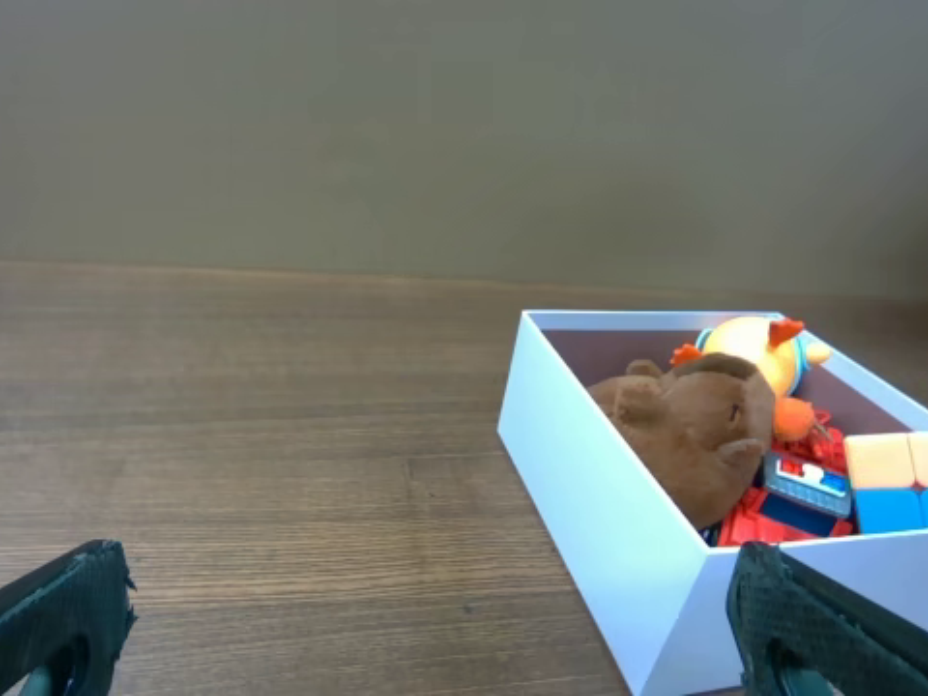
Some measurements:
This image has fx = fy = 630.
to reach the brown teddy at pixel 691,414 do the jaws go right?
yes
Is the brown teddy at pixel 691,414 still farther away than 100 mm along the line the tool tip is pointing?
yes
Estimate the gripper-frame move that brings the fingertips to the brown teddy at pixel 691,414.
right 126 mm; down 90 mm; forward 189 mm
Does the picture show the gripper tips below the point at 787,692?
no
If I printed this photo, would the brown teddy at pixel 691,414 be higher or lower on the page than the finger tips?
higher
